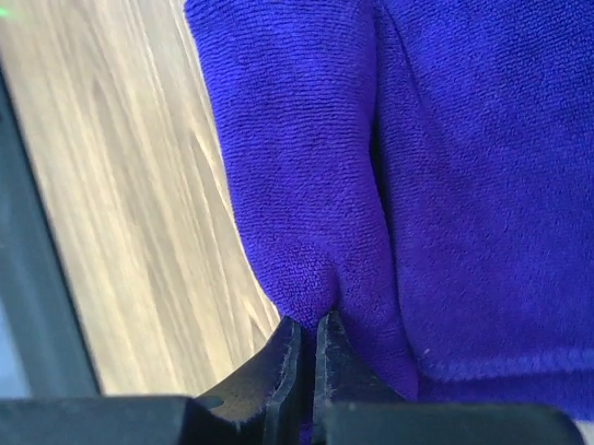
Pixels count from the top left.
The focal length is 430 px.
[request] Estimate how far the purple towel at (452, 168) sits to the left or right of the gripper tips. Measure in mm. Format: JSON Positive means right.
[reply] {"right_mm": 43}
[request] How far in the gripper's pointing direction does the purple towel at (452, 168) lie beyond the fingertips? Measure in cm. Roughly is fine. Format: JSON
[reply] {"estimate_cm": 3}
